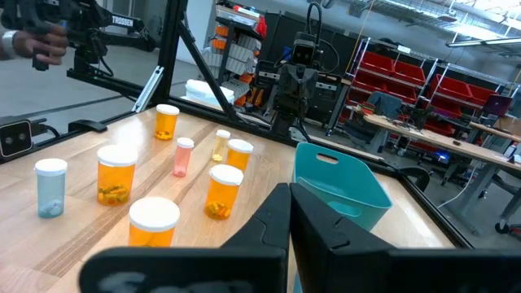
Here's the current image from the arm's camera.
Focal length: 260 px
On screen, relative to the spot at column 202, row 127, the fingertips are lower.
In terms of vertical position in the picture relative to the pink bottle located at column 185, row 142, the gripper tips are further down.
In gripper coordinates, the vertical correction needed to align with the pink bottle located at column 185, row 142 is 8.5 cm down.
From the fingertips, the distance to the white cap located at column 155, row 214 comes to 17.8 cm.
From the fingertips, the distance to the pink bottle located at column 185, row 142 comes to 34.0 cm.
